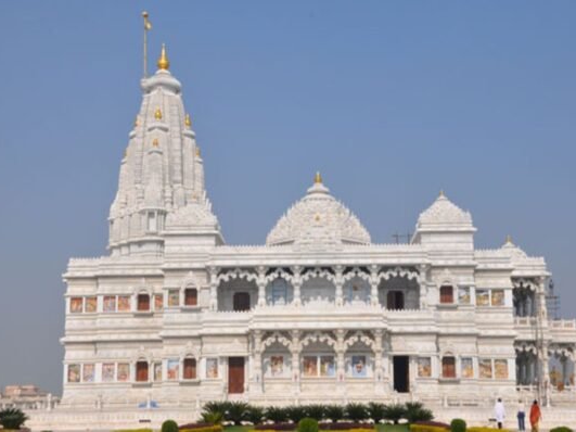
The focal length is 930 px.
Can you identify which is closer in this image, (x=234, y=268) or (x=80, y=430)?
(x=80, y=430)

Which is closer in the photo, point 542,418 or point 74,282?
point 542,418

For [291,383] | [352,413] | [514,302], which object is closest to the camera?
[352,413]

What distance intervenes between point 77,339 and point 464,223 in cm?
2562

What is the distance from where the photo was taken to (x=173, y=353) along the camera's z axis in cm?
5644

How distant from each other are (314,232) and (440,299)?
28.9 feet

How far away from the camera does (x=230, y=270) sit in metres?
57.8

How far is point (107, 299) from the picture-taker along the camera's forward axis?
60072 mm

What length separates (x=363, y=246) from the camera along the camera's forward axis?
57.3 m

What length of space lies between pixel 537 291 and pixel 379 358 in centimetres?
1309

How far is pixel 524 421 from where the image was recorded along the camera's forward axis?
38541 mm

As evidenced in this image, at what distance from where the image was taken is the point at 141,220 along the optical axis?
64.7 meters

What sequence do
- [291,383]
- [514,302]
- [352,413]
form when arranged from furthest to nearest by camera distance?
[514,302] → [291,383] → [352,413]

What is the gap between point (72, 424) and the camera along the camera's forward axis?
42525 millimetres

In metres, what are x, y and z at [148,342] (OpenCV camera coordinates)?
(-8.89, 8.03, 59.20)

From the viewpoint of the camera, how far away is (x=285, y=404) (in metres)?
49.0

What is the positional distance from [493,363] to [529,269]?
7.33 m

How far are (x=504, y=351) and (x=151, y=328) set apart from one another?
2214cm

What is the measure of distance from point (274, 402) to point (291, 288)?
10891 millimetres

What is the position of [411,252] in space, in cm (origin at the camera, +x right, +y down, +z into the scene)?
(758, 223, 5700)

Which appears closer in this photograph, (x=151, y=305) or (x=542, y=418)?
(x=542, y=418)

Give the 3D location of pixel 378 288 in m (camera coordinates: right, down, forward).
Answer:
(5.70, 4.56, 58.83)

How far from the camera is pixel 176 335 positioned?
56468mm
